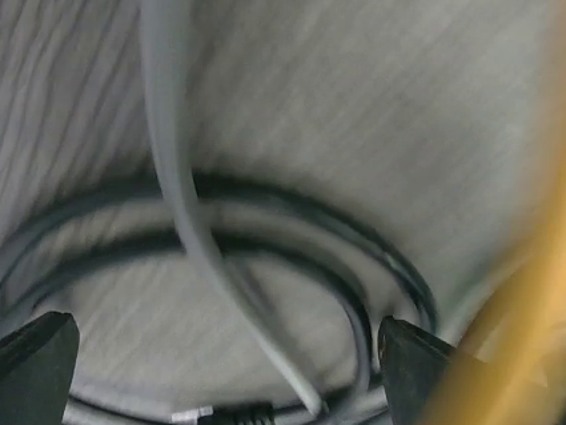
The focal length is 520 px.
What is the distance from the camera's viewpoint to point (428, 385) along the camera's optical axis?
11.1 centimetres

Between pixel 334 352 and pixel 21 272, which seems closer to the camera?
pixel 21 272

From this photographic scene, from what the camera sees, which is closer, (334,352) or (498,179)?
(498,179)

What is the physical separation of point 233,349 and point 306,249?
5.8 cm

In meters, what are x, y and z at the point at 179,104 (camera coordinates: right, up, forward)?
(-0.018, 0.018, 0.090)

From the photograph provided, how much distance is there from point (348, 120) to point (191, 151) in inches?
1.14

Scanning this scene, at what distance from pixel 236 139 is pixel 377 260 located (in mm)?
48

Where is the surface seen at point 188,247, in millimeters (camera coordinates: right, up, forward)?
(-22, -8, 118)

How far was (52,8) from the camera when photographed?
0.247 ft

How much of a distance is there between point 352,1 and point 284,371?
0.121 m

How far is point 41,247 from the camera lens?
11.9 cm

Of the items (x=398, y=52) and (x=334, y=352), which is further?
(x=334, y=352)

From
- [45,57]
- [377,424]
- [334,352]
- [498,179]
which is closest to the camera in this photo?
[45,57]

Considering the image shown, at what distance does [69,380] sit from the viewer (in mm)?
133

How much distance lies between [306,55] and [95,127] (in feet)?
0.129

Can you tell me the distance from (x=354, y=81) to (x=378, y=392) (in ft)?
0.435

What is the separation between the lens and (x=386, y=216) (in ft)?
0.376

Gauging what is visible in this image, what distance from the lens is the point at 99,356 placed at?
6.58 inches

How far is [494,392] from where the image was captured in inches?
3.50

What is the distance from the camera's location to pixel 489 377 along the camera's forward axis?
0.095m

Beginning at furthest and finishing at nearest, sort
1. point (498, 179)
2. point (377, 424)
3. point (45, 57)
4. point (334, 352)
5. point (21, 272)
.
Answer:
point (377, 424) > point (334, 352) > point (21, 272) > point (498, 179) > point (45, 57)

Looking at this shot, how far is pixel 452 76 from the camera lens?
88mm

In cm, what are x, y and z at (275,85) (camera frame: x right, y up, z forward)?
(-0.1, 2.0, 8.7)
